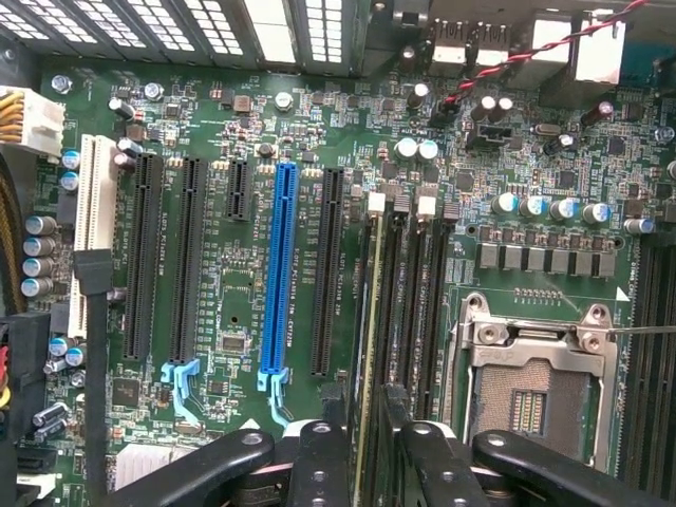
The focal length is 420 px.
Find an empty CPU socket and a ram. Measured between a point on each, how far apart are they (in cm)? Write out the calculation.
Empty CPU socket: at (533, 396), depth: about 18.5 cm
Ram: at (370, 317), depth: about 18.3 cm
Offset across the image: about 8.2 cm
Depth offset = 18.5 - 18.3 = 0.2 cm
Straight-line distance = sqrt(offset across the image^2 + depth offset^2) = sqrt(8.2^2 + 0.2^2) = 8.2 cm
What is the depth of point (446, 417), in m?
0.186
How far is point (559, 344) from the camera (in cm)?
18.1
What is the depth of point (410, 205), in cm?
18.4
